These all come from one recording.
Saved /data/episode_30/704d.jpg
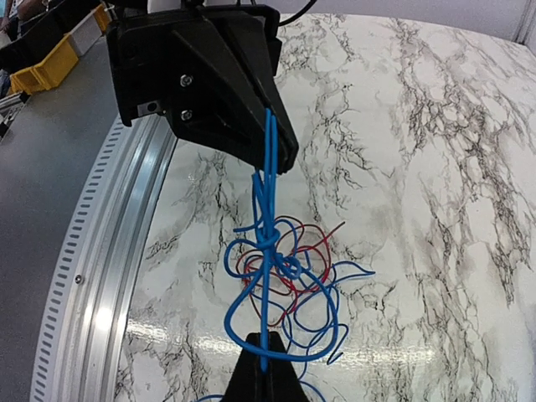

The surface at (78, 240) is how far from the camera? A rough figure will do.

305 mm

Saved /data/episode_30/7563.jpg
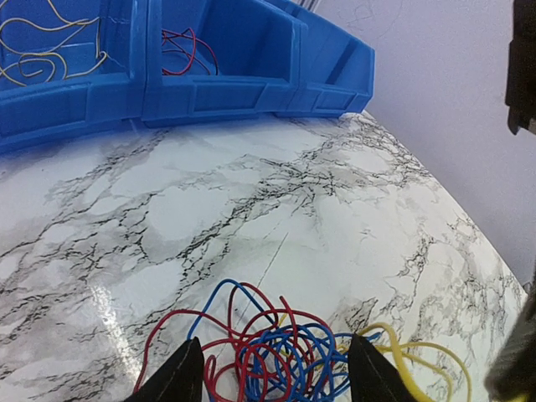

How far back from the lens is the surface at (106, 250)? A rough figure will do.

146 mm

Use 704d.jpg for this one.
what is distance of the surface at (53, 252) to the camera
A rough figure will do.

302 mm

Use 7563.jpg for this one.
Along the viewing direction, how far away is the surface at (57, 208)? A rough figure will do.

147 mm

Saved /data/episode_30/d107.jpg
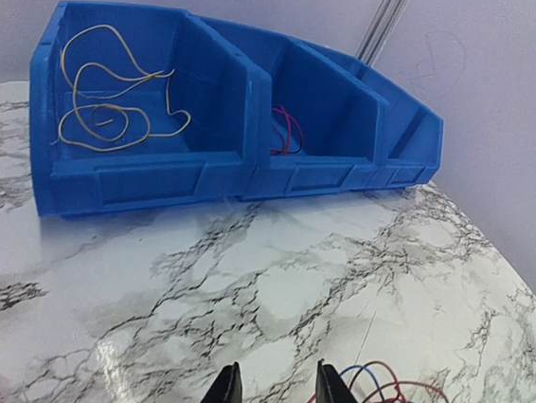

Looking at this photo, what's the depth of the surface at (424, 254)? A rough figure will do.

327 mm

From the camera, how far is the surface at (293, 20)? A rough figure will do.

502 mm

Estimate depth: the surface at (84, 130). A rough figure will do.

273 mm

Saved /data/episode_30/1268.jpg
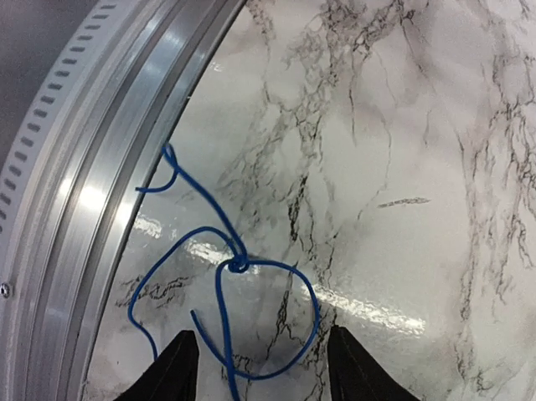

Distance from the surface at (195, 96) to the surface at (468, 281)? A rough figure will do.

175 mm

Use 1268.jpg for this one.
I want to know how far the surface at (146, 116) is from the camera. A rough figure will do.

147 mm

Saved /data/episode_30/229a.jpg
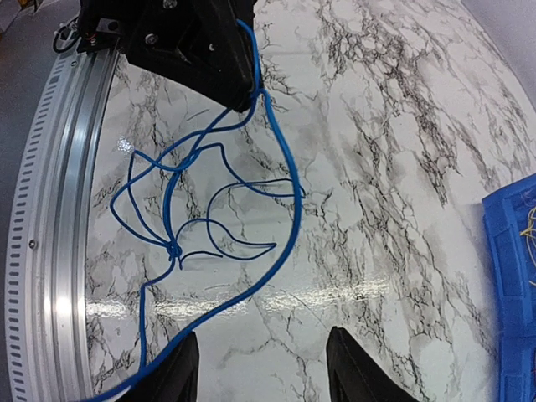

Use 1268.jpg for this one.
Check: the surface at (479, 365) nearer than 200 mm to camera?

yes

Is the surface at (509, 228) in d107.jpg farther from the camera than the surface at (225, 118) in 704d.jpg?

yes

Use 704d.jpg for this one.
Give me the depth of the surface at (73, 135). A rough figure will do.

410 mm

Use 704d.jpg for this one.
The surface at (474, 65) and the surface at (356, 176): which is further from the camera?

the surface at (474, 65)

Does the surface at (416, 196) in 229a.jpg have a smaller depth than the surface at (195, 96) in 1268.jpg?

no

